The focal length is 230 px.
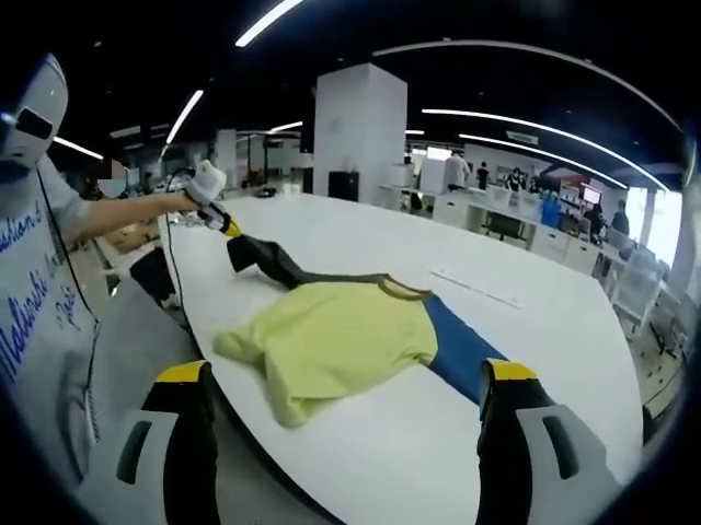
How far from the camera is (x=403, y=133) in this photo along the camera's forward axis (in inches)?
125.82

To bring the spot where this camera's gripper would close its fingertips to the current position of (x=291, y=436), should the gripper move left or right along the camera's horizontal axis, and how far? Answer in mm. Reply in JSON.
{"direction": "left", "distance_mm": 76}

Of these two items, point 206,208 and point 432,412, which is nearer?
point 432,412

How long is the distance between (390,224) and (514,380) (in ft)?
3.330

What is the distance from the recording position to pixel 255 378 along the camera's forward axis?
11.42 inches

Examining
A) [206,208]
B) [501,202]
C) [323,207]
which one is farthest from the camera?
[501,202]

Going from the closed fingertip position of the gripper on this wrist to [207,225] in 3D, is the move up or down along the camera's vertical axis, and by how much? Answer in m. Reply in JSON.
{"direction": "up", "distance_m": 0.139}

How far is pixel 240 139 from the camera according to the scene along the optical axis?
4.986m

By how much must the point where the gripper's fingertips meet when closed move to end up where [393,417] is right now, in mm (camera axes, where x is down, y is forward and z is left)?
(142, 119, -49)

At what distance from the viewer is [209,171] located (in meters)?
0.365

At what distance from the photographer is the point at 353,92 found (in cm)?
254.6

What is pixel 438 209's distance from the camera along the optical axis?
7.809ft

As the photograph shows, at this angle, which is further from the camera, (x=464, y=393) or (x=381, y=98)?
(x=381, y=98)

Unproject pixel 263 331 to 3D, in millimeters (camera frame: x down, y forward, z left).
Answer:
(107, 337, 130)

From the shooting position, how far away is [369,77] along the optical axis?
232.3 centimetres

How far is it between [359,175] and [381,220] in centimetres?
207.8

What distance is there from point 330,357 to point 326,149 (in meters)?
3.366

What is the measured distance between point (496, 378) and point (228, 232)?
1.787ft

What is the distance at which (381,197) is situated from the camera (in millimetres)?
3243

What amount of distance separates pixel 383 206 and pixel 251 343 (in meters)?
3.221

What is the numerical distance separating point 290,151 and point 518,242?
5639 millimetres

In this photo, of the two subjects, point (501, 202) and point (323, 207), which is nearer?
point (323, 207)

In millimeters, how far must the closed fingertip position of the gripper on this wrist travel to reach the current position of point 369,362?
214

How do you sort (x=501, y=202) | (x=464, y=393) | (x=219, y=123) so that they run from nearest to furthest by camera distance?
(x=464, y=393) < (x=501, y=202) < (x=219, y=123)

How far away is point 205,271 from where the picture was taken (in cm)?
56.6

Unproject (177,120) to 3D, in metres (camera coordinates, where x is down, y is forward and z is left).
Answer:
(-3.515, 3.736, 4.134)

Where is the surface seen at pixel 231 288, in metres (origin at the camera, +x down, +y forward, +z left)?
(0.058, 0.503, 0.273)
